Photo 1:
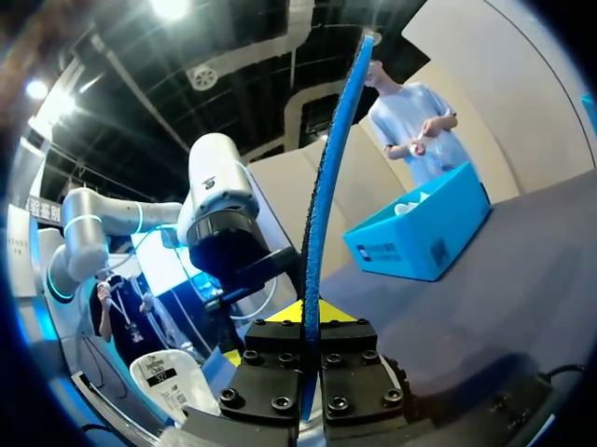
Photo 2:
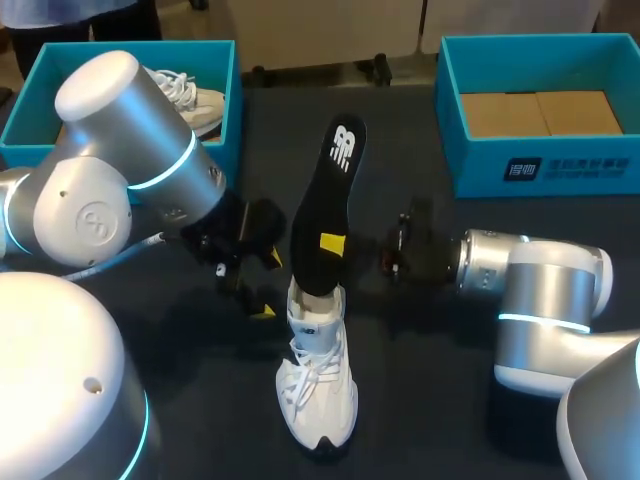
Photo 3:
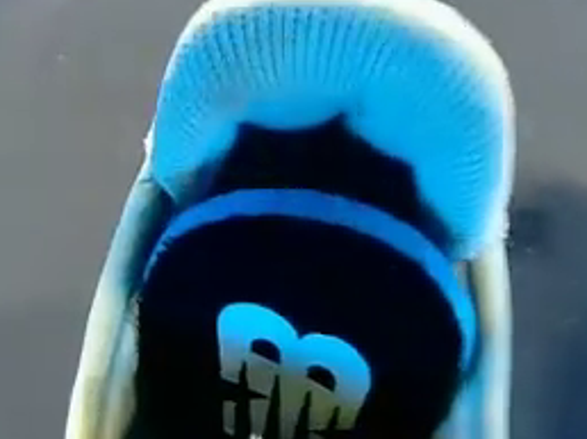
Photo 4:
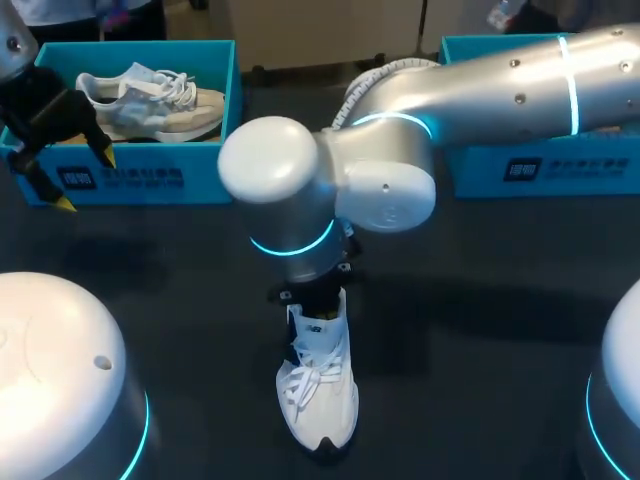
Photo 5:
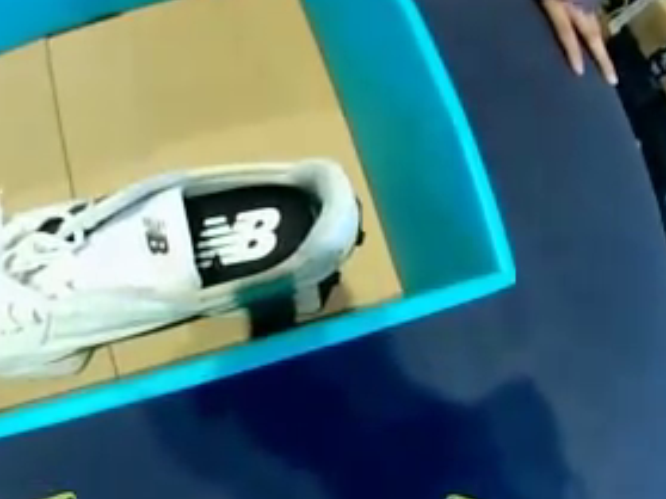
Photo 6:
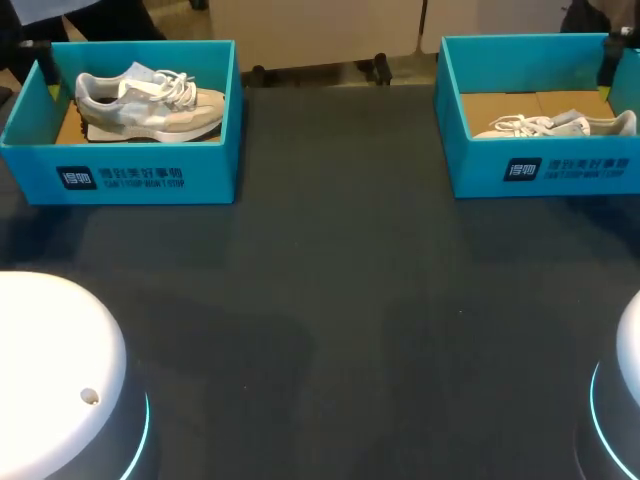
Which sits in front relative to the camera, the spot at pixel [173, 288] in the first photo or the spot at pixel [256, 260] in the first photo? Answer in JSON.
{"estimate": "spot at pixel [256, 260] in the first photo"}
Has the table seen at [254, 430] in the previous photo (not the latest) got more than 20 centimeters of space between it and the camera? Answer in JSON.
{"estimate": true}
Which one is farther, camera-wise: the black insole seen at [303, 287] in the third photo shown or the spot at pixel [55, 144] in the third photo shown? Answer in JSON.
{"estimate": "spot at pixel [55, 144] in the third photo shown"}
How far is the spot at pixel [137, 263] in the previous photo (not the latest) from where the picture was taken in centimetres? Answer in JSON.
{"estimate_cm": 23}
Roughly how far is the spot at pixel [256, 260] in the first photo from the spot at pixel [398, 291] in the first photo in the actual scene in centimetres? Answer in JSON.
{"estimate_cm": 30}
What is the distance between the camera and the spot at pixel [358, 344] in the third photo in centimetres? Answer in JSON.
{"estimate_cm": 7}
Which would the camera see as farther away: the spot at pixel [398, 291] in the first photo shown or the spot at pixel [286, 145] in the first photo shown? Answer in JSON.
{"estimate": "spot at pixel [286, 145] in the first photo shown"}
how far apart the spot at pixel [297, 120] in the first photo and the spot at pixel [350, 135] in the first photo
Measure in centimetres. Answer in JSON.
{"estimate_cm": 271}
